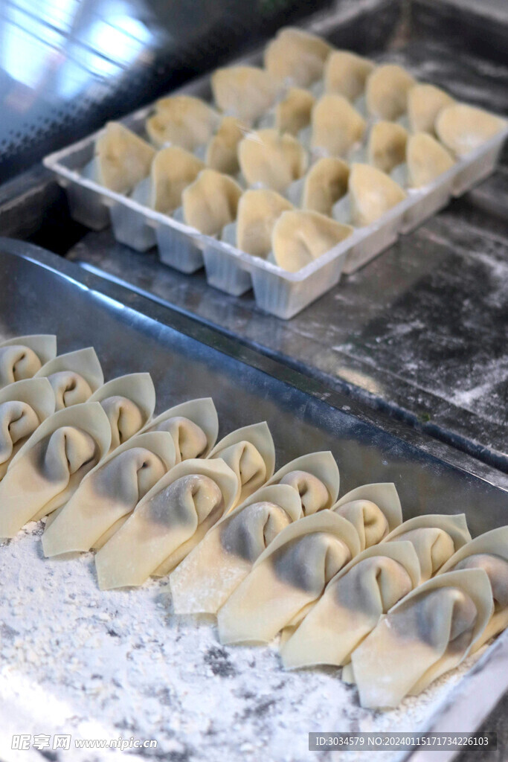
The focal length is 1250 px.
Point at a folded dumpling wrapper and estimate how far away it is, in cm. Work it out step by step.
Position in the image: (166, 522)
Edge pixels: (100, 586), (227, 466)
Span in the image = √((227 - 100)² + (586 - 466)²) = 175 px
True span ≈ 6.5 cm
Distance = focal length · true span / span in the image = 1250 · 6.5 / 175 = 46.4 cm
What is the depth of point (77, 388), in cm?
50.9
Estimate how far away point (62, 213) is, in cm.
60.8
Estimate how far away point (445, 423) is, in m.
0.508
